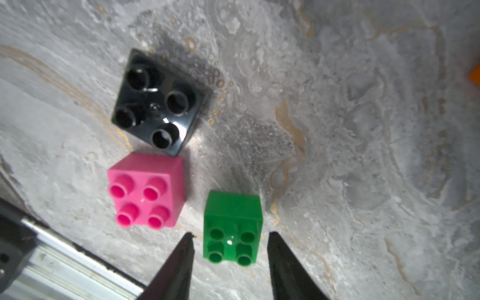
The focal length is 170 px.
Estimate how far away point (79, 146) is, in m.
0.099
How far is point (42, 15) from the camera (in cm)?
7.7
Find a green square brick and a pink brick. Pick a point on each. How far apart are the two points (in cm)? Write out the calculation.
Green square brick: at (232, 216), depth ~ 8.7 cm
Pink brick: at (145, 178), depth ~ 8.3 cm
Offset across the image ~ 4.7 cm
Depth offset = 8.7 - 8.3 = 0.4 cm
Total distance = sqrt(offset across the image**2 + depth offset**2) = sqrt(4.7**2 + 0.4**2) = 4.7 cm
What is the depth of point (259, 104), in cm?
8.7
